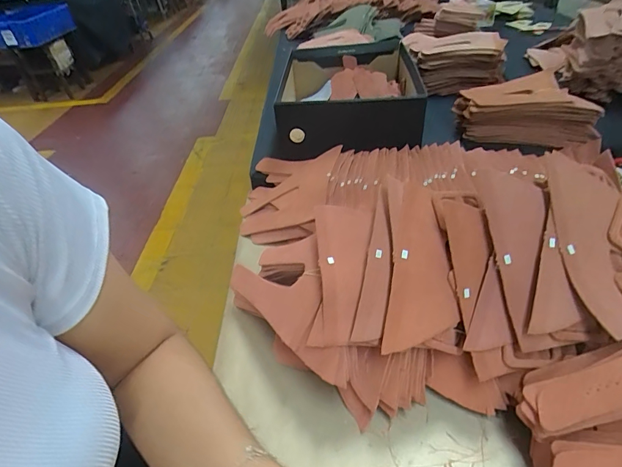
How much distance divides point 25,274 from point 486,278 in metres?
0.341

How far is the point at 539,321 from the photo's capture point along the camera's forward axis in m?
0.336

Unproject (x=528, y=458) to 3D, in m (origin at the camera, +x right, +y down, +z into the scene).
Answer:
(0.192, 0.199, 0.354)

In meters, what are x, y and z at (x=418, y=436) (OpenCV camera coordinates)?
(0.101, 0.190, 0.378)

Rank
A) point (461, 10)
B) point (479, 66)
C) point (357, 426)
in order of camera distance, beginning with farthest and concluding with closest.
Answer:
point (461, 10) → point (479, 66) → point (357, 426)

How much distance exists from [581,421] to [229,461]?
0.257m

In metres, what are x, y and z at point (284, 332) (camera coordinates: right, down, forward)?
(-0.027, 0.102, 0.414)

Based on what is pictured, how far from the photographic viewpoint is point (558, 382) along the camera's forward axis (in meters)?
0.319

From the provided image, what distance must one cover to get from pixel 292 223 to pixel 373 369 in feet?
0.891

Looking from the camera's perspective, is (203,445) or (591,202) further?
(591,202)

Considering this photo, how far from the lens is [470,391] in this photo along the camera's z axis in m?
0.380

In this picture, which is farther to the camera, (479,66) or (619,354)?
(479,66)

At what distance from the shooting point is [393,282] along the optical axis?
0.358 meters

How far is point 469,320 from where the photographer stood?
36.1 cm

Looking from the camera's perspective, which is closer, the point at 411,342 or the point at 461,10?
the point at 411,342

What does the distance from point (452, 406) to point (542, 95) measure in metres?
0.561

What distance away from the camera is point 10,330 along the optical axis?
201 millimetres

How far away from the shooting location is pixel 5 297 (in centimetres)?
20.1

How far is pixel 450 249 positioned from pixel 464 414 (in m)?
0.167

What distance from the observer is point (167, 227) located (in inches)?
82.21

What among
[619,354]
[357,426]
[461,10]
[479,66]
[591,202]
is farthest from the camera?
[461,10]

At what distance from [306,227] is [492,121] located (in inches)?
15.18

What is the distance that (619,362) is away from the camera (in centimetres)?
30.2
